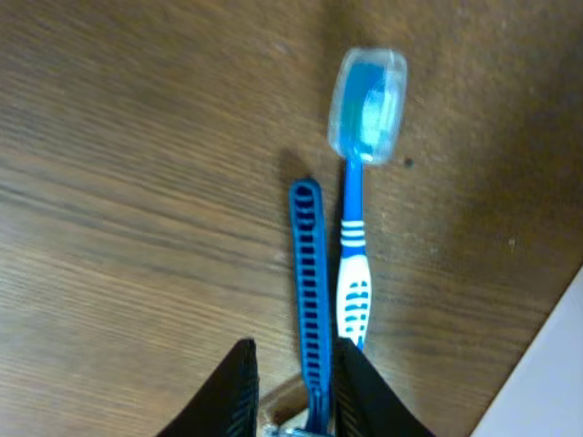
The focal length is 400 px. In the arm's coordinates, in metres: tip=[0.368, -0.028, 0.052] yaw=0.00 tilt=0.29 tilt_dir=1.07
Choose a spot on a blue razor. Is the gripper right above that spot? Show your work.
Blue razor: pixel (306, 273)
Spot straight below the gripper: (274, 273)
Error right in the image ≈ 0.012 m
Error up in the image ≈ 0.001 m
Image right, in the arm's axes = (cos(yaw), sin(yaw)) = (cos(0.00), sin(0.00)) = (1.000, 0.000)
Image up, in the arm's axes = (-sin(yaw), cos(yaw)) = (0.000, 1.000)
Move = error right * image right + error up * image up = 0.012 * (1.000, 0.000) + 0.001 * (0.000, 1.000) = (0.012, 0.001) m
New position = tip + move = (0.368, -0.028) + (0.012, 0.001) = (0.380, -0.027) m
Length of the move = sqrt(0.012^2 + 0.001^2) = 0.012 m
Lined up (within 0.02 m)? 0.012 < 0.02, so yes
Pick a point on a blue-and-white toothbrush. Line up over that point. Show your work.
Blue-and-white toothbrush: pixel (352, 262)
Spot straight below the gripper: (274, 273)
Error right in the image ≈ 0.030 m
Error up in the image ≈ 0.005 m
Image right, in the arm's axes = (cos(yaw), sin(yaw)) = (cos(0.00), sin(0.00)) = (1.000, 0.000)
Image up, in the arm's axes = (-sin(yaw), cos(yaw)) = (0.000, 1.000)
Move = error right * image right + error up * image up = 0.030 * (1.000, 0.000) + 0.005 * (0.000, 1.000) = (0.030, 0.005) m
New position = tip + move = (0.368, -0.028) + (0.030, 0.005) = (0.398, -0.023) m
Length of the move = sqrt(0.030^2 + 0.005^2) = 0.030 m
Lined up before the move (within 0.02 m)? 0.030 >= 0.02, so no
